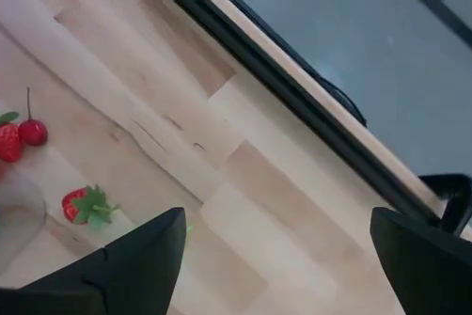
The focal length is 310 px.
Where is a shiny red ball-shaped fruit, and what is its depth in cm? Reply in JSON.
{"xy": [32, 128], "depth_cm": 26.6}
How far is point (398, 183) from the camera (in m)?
0.302
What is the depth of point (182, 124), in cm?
29.8
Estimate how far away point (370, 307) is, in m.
0.301
